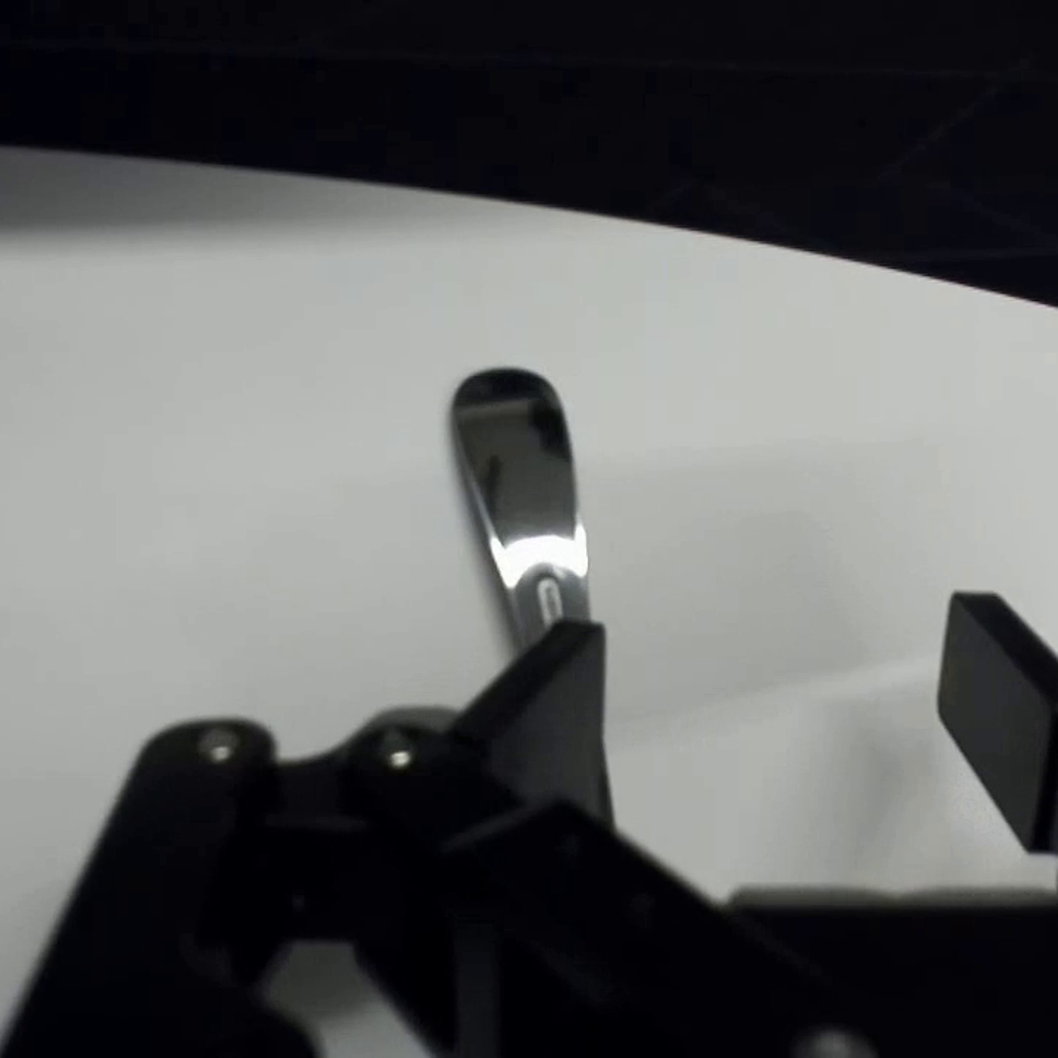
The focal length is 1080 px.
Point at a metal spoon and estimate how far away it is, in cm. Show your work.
Pixel: (509, 413)
Endpoints: (478, 516), (575, 492)
Size in the image = sqrt((575 - 478)**2 + (516 - 492)**2) = 100 px
Actual size ~ 1.7 cm
Depth = focal length * actual size / size in the image = 1080 * 1.7 / 100 = 18.4 cm
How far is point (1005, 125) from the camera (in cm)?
142.2
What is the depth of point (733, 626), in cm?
18.3
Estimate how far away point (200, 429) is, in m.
0.17
